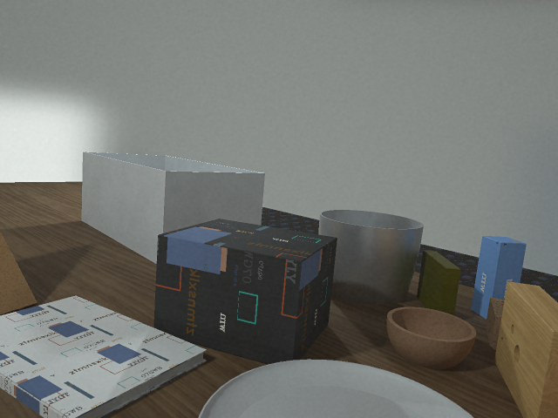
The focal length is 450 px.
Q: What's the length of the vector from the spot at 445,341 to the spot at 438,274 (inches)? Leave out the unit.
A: 5.8
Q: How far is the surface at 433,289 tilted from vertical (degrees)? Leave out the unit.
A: 0
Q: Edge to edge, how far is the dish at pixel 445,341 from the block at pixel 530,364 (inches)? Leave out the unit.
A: 0.9
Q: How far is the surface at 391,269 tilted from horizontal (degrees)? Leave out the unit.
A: 84
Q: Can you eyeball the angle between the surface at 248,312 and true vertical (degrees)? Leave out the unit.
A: 0
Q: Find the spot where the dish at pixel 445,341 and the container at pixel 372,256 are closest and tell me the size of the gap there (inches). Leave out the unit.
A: 3.2
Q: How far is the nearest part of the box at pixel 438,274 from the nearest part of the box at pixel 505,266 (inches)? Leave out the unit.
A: 1.6
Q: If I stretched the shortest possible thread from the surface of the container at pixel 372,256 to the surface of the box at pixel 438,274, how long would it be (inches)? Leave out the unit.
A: 0.2
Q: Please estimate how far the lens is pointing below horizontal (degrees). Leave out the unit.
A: 9
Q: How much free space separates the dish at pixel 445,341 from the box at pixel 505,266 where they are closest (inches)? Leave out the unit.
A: 4.1
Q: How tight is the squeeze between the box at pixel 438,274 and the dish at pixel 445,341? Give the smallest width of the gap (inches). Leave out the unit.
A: 2.2
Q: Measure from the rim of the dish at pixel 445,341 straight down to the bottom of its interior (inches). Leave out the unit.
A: 1.0
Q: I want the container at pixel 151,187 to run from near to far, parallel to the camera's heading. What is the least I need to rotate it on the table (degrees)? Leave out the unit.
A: 41
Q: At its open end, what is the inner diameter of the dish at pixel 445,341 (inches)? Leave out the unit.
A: 2.7
